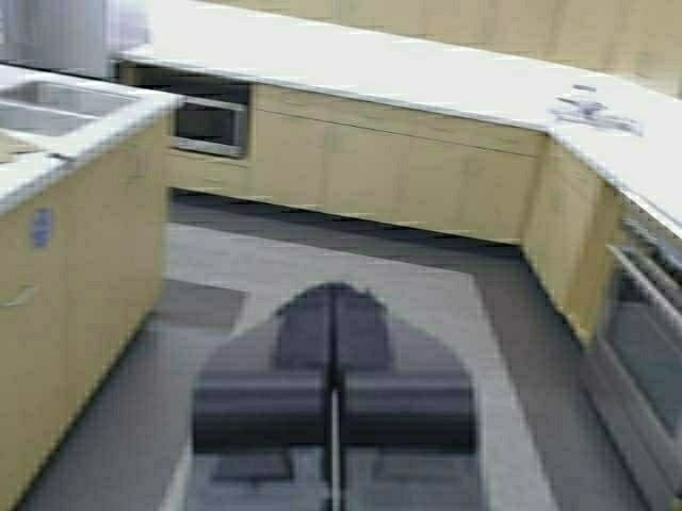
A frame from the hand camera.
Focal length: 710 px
How far away does the spot at pixel x=506, y=113 sit from the point where this was shot? No need to be exact.
3.5 metres

So how far away from us is the spot at pixel x=272, y=146 in this picture? No need to be exact.
3.6 metres

Now determine: the spot at pixel x=594, y=331 or the spot at pixel x=240, y=111, which is farther from the camera?
the spot at pixel x=240, y=111

What's the 3D distance the spot at pixel x=330, y=141 to the spot at pixel x=84, y=27? No need to be exact.
1.3 metres

